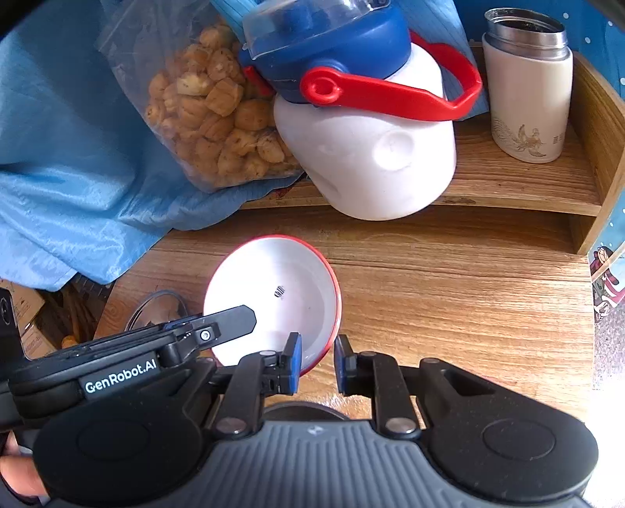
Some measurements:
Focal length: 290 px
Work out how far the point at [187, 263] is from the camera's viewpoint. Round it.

I'd say 39cm.

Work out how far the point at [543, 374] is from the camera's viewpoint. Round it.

I'd say 16cm.

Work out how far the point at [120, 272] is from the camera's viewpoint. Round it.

I'd say 47cm.

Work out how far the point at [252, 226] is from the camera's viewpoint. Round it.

I'd say 37cm.

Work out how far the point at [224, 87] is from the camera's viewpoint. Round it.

I'd say 18cm.

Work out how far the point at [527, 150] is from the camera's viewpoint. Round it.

I'd say 16cm.

